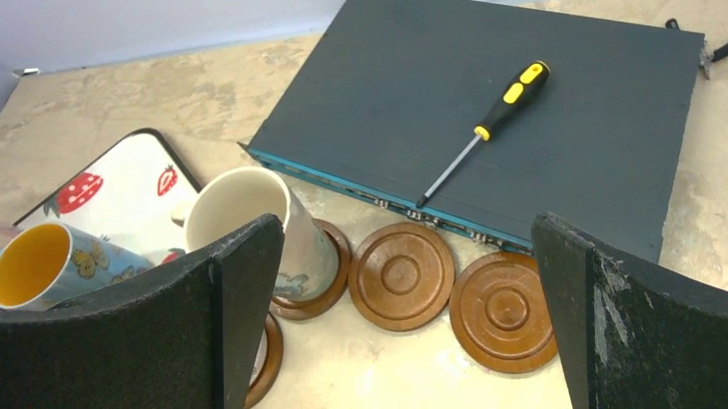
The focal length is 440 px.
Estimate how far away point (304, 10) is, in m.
0.655
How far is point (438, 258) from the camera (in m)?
0.435
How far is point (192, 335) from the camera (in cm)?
8.8
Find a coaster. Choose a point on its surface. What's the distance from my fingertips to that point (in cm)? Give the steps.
Where the fingertips would meet: at (406, 221), depth ≈ 15.0 cm
Coaster: at (501, 326), depth ≈ 39.6 cm
Ahead = object depth - fingertip depth = 39.6 - 15.0 = 24.6 cm
Right of the fingertips ≈ 8.4 cm
Down from the fingertips ≈ 12.2 cm
Distance = √(ahead² + right² + down²) = √(24.6² + 8.4² + 12.2²) = 28.7 cm
